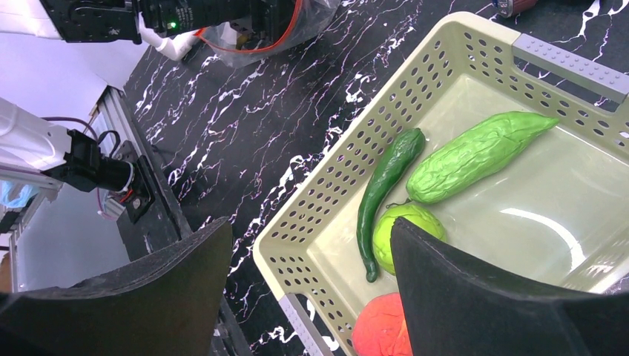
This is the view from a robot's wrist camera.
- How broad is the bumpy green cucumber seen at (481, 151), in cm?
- 4.3 cm
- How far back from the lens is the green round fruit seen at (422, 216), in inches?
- 10.7 in
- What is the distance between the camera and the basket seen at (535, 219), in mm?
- 272 mm
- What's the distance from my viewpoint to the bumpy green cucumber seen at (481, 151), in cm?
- 26.9 cm
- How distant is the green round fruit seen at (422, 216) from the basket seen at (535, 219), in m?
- 0.098 m
